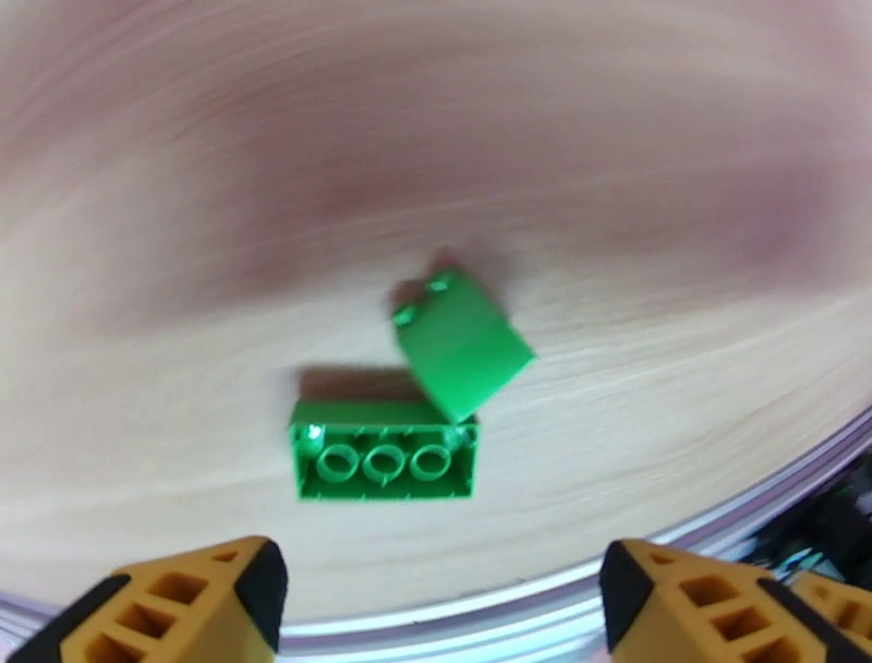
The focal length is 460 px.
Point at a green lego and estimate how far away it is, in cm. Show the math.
Location: (359, 449)
Opposite edges: (293, 450), (475, 450)
Apparent span = 475 - 293 = 182 px
Physical span: about 6.2 cm
Distance = focal length * physical span / apparent span = 460 * 6.2 / 182 = 15.7 cm
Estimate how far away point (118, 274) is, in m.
0.135
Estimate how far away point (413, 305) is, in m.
0.152
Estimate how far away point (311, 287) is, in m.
0.148
